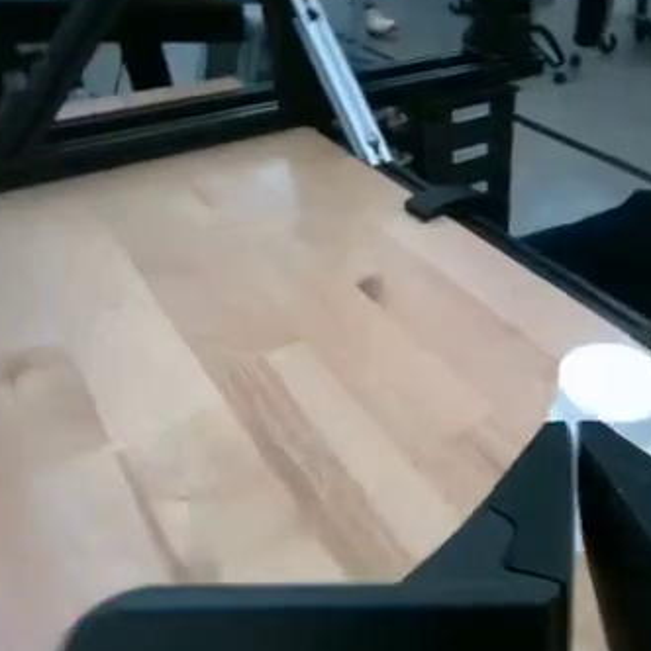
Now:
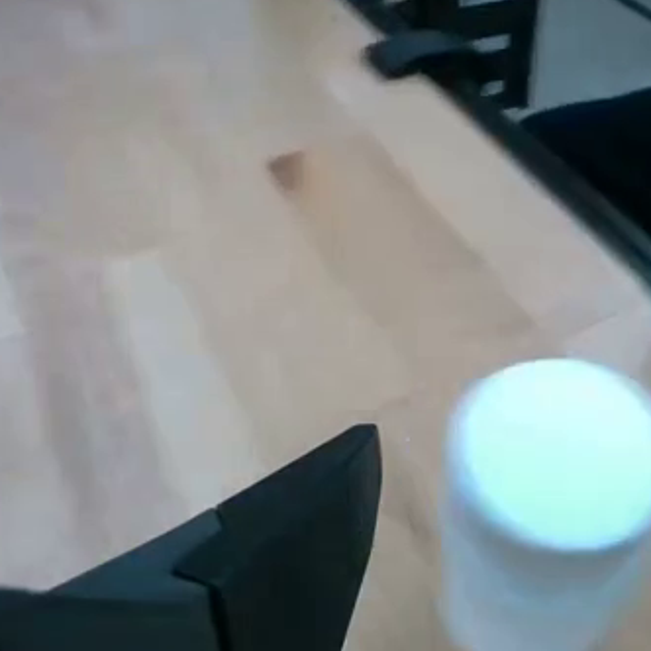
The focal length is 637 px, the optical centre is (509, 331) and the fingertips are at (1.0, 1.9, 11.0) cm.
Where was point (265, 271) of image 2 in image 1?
[374, 350]
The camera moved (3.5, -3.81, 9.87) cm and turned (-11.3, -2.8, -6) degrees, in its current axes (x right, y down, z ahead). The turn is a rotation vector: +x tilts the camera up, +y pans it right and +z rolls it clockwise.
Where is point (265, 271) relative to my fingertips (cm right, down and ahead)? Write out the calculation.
Same point in image 1: (374, 350)
Lens distortion: small
Without the rotation = (374, 350) rotated by (11.3, 2.8, 6) degrees = (410, 211)
Parallax in x = 410 - 265 = 145 px
Pixels from centre = 410 - 509 = -99 px
Depth = (focal length * move right - pixels from centre * move ahead) / parallax = (637 * 3.5 - (-99) * 9.87) / 145 = (2229.5 - (-977.13)) / 145 = 3206.63 / 145 = 22.1 cm
Right of the camera = (x - centre x) * depth / focal length = (265 - 509) * 22.1 / 637 = -8.5 cm
Down from the camera = (y - centre y) * depth / focal length = (271 - 331) * 22.1 / 637 = -2.1 cm
From the fingertips = (right, down, depth) - fingertips = (-8.5, -2.1, 22.1) - (1.0, 1.9, 11.0) = (-9.5, -4.0, 11.1) cm
Between the fingers? no
